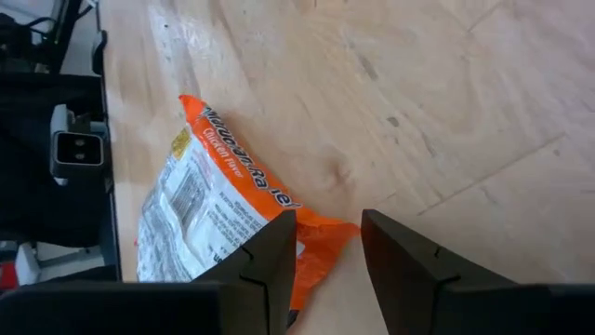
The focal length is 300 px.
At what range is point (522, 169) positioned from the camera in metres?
0.087

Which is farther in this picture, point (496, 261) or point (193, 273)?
point (193, 273)

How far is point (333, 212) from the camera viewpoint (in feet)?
0.425

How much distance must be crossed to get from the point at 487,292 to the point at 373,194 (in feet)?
0.240

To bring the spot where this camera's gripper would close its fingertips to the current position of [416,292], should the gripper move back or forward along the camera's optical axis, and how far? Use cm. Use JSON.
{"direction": "back", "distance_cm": 4.2}

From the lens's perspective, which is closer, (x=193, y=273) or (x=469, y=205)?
(x=469, y=205)

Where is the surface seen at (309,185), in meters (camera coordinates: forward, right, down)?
(0.139, 0.005, 0.007)

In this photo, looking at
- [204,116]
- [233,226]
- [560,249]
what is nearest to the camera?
[560,249]

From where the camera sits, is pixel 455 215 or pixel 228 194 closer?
pixel 455 215

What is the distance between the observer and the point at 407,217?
10.8cm

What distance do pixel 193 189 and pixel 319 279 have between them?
0.096m

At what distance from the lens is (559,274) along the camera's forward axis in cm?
8.0

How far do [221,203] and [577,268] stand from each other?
13.9 centimetres

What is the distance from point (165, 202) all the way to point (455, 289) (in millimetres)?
195

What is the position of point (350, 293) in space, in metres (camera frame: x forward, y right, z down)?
(0.124, 0.022, 0.051)

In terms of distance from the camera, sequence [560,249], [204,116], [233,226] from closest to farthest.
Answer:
1. [560,249]
2. [233,226]
3. [204,116]

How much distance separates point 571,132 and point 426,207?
0.044 metres

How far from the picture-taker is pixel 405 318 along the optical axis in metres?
0.073

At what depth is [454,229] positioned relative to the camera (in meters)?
0.098

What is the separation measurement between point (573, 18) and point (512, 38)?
0.013m

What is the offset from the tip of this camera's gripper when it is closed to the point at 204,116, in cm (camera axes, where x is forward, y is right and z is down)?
(7.0, -6.7, -5.0)

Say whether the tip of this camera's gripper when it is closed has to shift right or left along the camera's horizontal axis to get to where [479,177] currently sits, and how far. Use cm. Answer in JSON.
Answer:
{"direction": "right", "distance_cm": 4.6}

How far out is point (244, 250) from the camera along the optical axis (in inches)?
2.84

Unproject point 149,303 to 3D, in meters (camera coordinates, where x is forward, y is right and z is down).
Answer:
(0.035, -0.018, 0.016)

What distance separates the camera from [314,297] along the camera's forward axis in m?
0.135

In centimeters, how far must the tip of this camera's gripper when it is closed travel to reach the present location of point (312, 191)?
3.0

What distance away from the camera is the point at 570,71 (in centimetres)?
8.1
